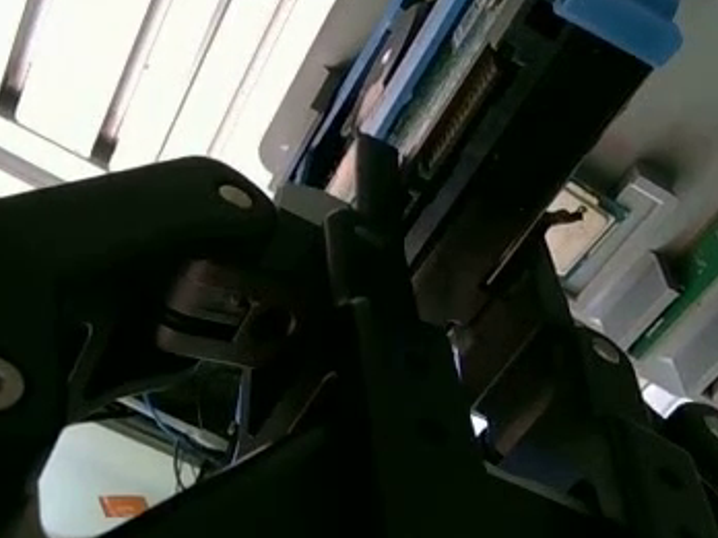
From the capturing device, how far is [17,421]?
0.067 metres

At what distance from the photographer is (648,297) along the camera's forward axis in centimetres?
30.0

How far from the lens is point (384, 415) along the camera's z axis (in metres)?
0.080

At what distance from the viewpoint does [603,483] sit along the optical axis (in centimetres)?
9.5

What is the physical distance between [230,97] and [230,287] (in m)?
0.208

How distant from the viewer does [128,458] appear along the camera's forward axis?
4.456 feet

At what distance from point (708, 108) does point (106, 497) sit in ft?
4.455

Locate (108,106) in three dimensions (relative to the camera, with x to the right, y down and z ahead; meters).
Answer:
(-0.094, -0.061, 0.308)

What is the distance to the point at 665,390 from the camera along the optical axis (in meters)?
0.338

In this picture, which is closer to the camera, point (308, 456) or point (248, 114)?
point (308, 456)

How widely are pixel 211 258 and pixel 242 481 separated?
0.120ft

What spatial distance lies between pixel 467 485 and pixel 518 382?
2.08 inches

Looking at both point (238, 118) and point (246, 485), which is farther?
point (238, 118)

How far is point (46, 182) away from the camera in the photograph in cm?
33.1

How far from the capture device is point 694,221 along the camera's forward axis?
0.295 meters

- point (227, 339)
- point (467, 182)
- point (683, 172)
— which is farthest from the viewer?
point (683, 172)

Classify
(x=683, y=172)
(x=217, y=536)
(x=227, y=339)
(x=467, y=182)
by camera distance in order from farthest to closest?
(x=683, y=172)
(x=467, y=182)
(x=227, y=339)
(x=217, y=536)

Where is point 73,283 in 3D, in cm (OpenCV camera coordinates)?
(-3.0, 0.2, 8.6)

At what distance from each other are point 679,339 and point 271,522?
0.267 metres

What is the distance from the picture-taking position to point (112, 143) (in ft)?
1.048

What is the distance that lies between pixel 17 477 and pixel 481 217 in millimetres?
91

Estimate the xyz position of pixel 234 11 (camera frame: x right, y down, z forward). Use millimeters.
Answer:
(-43, -90, 285)

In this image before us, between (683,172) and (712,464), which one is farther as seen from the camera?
(683,172)
